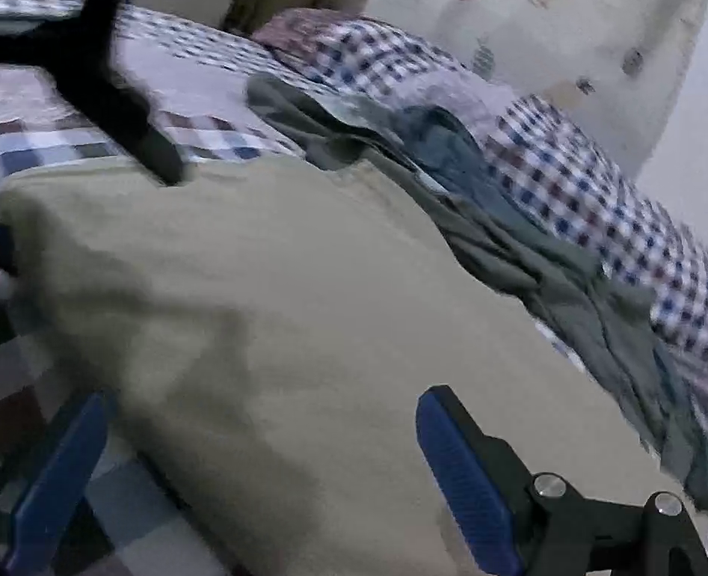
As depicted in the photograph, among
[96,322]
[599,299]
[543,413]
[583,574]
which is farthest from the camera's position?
[599,299]

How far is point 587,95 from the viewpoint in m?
1.17

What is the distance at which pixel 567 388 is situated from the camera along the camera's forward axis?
0.35 metres

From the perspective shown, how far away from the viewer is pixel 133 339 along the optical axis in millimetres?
148

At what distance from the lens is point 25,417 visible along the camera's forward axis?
0.13 meters

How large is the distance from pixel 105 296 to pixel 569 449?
11.55 inches

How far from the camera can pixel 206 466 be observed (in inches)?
5.10

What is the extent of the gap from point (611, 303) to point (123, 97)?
58.8 centimetres

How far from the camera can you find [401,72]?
0.94 metres

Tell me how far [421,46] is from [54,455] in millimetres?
1217

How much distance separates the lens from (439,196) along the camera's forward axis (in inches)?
21.46

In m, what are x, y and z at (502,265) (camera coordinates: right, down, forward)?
(0.163, -0.023, 0.485)

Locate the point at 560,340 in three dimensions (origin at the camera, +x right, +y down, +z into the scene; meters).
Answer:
(0.225, 0.057, 0.461)

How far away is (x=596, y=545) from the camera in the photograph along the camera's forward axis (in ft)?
0.22

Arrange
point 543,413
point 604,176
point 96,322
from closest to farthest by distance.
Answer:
point 96,322 < point 543,413 < point 604,176

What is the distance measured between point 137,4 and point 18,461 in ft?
4.39

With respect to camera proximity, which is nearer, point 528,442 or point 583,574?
point 583,574

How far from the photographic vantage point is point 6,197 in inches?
6.15

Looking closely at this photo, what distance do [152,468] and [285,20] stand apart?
3.687 ft

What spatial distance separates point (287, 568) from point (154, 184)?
19.4 cm

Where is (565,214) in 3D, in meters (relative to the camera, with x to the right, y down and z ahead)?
(0.430, -0.139, 0.848)

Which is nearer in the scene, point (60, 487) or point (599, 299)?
point (60, 487)

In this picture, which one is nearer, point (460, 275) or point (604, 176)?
point (460, 275)
